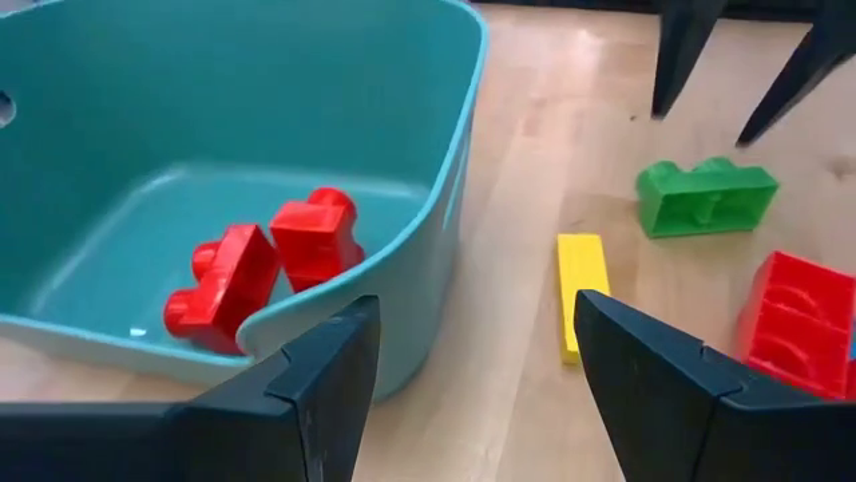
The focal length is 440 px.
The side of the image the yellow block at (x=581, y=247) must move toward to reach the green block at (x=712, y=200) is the right.
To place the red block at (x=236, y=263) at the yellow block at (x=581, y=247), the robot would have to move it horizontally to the right in the image.
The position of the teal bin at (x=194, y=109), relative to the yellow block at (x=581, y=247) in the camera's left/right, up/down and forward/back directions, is 23.8 cm to the left, 9.1 cm up and 4.8 cm forward.
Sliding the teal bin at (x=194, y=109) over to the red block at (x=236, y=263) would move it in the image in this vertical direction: down.
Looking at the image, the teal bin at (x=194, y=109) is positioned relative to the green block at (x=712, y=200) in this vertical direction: up.
